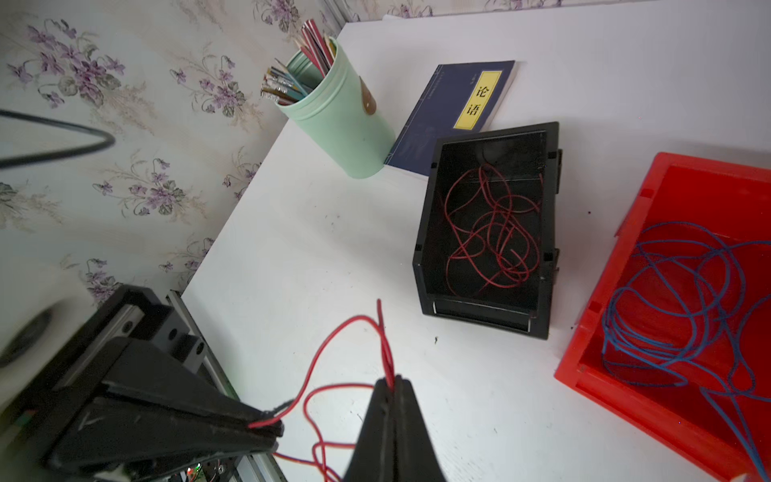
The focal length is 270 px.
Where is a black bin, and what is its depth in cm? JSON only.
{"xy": [496, 292], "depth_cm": 29.5}
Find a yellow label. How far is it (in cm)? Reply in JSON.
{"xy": [488, 77], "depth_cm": 38.5}
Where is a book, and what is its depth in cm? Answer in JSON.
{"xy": [464, 92], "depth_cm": 40.0}
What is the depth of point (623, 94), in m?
0.31
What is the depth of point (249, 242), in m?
0.54
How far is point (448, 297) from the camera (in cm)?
27.5
